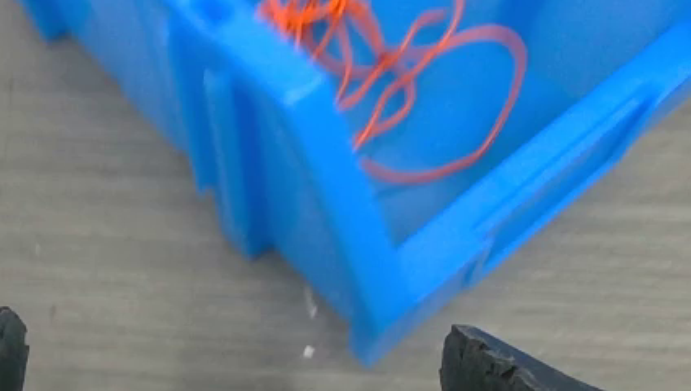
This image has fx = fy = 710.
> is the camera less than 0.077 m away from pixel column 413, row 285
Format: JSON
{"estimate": false}
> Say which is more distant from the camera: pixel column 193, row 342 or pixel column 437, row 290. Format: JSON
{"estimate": "pixel column 193, row 342"}
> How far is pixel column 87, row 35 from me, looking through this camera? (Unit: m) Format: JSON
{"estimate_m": 0.273}
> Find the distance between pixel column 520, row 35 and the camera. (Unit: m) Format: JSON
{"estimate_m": 0.283}
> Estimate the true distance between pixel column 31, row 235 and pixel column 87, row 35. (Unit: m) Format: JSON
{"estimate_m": 0.084}
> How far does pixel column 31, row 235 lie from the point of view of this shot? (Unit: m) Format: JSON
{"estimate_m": 0.245}
